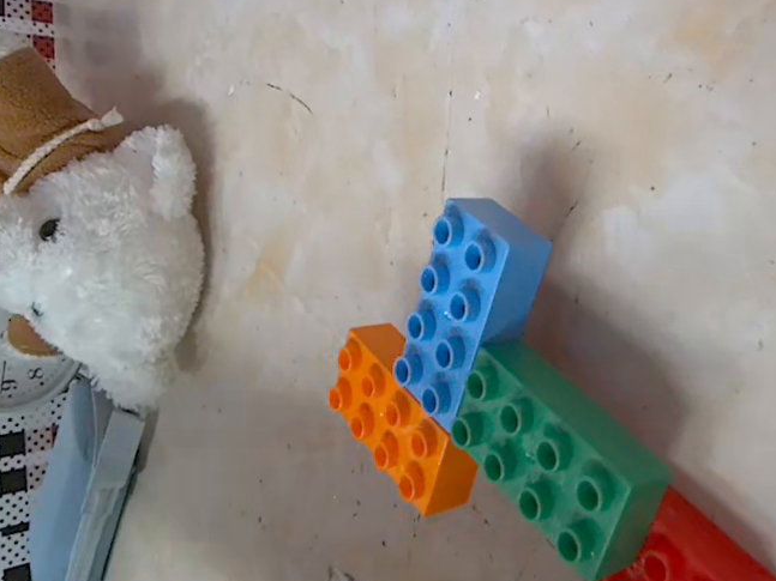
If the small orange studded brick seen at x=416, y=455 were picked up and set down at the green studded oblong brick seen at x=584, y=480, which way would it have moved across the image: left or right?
Right.

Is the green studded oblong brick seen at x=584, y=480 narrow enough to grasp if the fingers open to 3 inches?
Yes.

